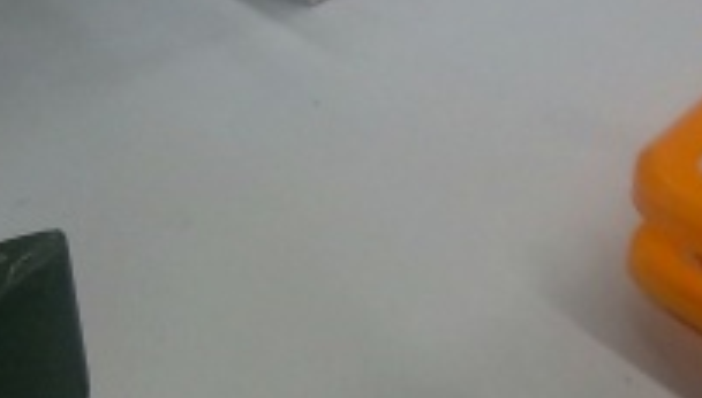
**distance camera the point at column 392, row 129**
Estimated at 277 millimetres.

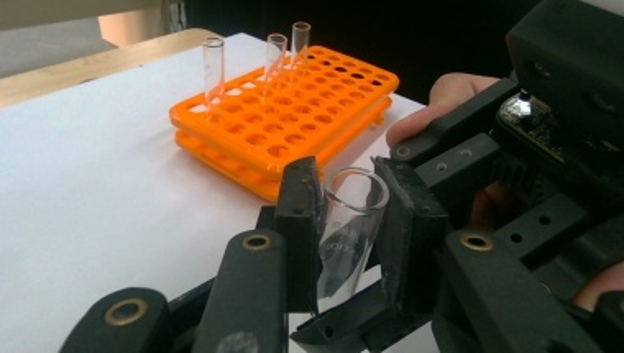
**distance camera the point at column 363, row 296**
Estimated at 100 millimetres.

